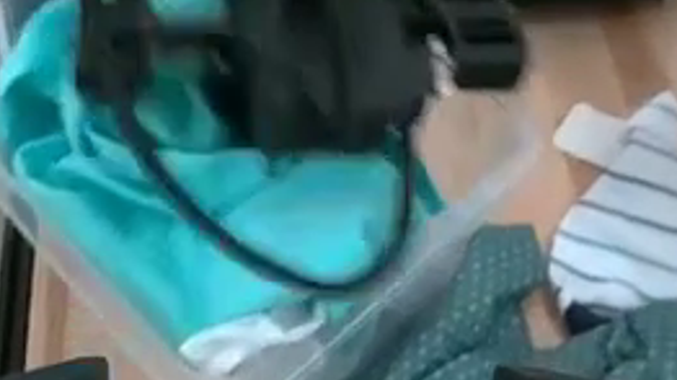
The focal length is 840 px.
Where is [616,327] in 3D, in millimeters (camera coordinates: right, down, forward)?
(137, 70, 440)

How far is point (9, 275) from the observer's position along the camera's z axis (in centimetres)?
49.2

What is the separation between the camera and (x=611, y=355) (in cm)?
42.3

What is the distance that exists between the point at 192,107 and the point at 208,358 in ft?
0.323

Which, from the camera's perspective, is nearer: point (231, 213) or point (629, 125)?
point (231, 213)

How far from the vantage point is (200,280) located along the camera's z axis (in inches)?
13.31

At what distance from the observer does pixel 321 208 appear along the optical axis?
332 millimetres

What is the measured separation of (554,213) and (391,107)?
25.4 cm

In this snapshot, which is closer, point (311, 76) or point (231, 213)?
point (311, 76)

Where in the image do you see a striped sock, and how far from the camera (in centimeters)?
(634, 226), 47.5 centimeters

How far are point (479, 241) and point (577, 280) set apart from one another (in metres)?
0.055

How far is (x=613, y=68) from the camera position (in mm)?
560

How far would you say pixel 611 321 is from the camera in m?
0.446

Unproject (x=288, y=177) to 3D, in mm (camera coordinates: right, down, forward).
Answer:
(-21, -5, 339)

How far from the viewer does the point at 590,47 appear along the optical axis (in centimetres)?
56.9

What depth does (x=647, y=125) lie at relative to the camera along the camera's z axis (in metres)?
0.490

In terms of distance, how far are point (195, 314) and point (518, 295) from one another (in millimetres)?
197

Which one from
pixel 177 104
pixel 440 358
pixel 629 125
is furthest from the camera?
pixel 629 125
